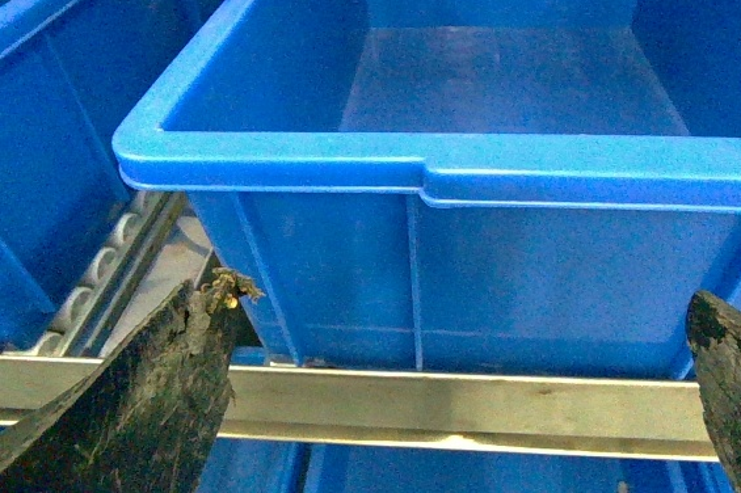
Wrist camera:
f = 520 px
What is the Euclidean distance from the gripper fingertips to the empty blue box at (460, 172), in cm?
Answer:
roughly 7.0 centimeters
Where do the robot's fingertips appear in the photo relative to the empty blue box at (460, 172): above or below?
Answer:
below
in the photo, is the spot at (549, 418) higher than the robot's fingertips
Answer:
no
